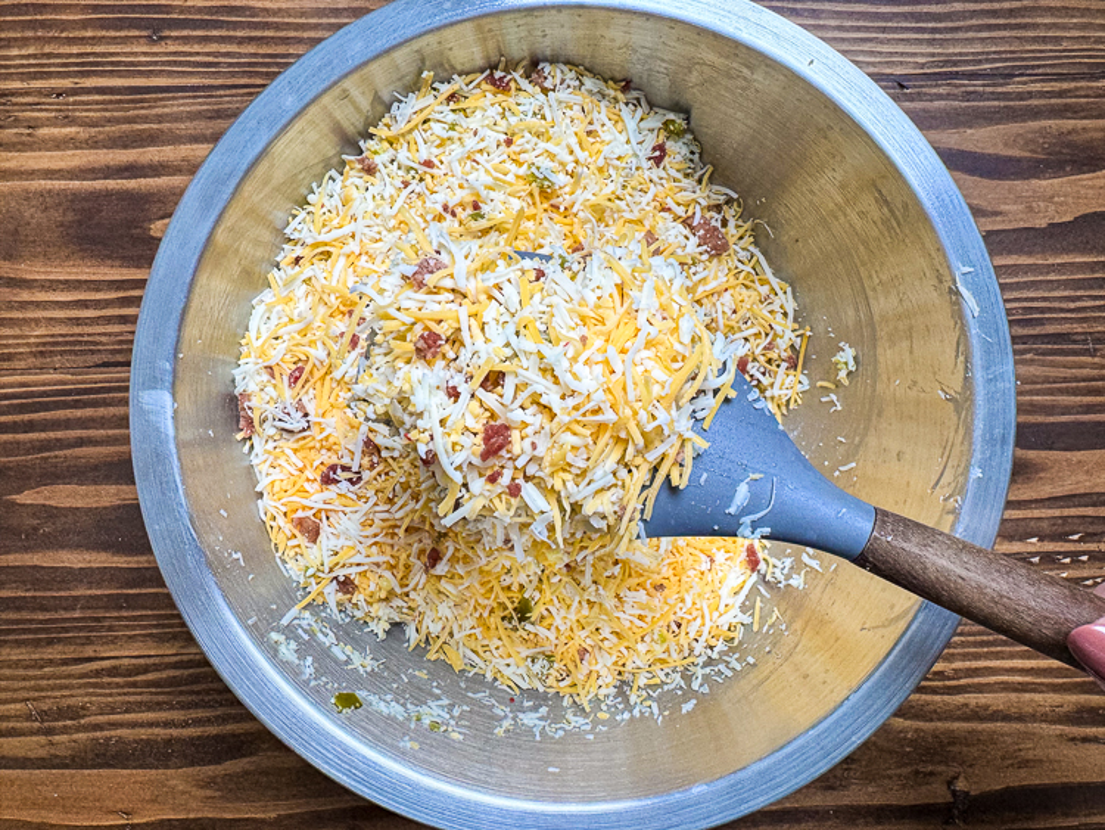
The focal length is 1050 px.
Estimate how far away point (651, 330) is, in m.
0.273
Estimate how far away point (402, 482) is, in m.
0.315
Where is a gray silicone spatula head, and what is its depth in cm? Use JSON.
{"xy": [759, 488], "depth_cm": 29.1}
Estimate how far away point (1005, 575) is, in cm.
26.1
